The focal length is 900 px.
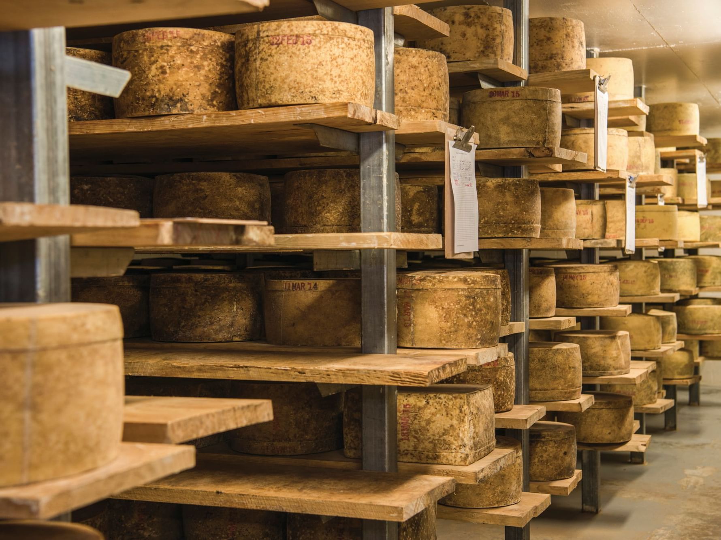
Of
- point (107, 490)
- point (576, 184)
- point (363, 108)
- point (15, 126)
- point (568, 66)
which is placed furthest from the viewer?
point (576, 184)

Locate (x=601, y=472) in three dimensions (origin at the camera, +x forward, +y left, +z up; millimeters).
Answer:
(5891, -1571, -1324)

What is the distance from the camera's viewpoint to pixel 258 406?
1.62 metres

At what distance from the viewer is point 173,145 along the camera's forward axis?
2.99 metres

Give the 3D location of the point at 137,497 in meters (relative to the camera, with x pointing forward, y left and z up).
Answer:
(2.70, 0.67, -0.68)

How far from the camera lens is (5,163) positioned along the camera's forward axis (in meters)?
1.55

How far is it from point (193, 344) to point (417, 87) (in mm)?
1129

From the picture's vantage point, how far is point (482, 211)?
11.9 feet

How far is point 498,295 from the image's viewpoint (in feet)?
9.83

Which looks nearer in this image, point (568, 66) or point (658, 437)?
point (568, 66)

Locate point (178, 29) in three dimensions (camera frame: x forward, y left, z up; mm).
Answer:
(2549, 514, 679)

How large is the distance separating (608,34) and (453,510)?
3.48 meters

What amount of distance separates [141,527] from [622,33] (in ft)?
14.0

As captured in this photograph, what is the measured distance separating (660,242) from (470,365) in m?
4.04

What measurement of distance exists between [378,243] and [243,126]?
49 centimetres

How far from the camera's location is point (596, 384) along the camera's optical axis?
5809 mm

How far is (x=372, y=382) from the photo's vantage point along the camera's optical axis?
235cm

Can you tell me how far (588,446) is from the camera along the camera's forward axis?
16.2 feet

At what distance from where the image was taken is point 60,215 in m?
1.23

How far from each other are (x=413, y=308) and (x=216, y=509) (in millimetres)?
910

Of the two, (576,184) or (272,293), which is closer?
(272,293)

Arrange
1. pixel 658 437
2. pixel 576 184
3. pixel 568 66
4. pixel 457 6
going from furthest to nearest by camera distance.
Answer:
pixel 658 437, pixel 576 184, pixel 568 66, pixel 457 6

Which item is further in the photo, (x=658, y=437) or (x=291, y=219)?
(x=658, y=437)
